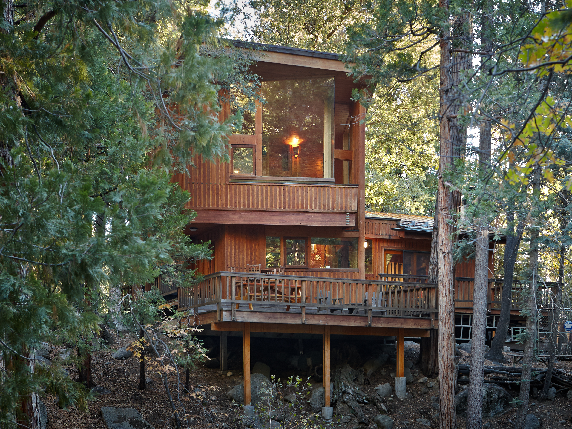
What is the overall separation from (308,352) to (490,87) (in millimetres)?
9547

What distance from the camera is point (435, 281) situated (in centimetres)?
1381

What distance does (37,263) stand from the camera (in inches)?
180

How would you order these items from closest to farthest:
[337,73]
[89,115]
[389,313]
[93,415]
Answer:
[89,115]
[93,415]
[389,313]
[337,73]

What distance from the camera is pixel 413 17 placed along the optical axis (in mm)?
10656

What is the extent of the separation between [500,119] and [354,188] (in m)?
10.3

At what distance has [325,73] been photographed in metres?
15.5

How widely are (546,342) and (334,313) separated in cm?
648

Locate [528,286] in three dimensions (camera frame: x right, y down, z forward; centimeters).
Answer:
(646, 192, 1313)

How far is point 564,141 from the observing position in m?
9.99

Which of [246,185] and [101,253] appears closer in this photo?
[101,253]

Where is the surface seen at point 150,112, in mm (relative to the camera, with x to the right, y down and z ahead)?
(-2138, -1618, 7932)

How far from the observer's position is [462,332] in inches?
689

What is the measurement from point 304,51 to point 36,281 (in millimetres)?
11823

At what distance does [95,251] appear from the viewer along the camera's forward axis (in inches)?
177

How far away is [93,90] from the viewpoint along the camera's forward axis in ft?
23.9

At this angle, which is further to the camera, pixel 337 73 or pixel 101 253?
pixel 337 73

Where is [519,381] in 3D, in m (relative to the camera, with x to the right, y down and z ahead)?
(6.18, 4.40, 13.06)

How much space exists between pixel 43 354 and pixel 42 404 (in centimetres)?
386

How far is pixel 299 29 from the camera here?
81.0 ft

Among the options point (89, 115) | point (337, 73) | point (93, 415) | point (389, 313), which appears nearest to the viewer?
point (89, 115)

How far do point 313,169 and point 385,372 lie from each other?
6.40 metres

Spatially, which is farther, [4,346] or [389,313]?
[389,313]
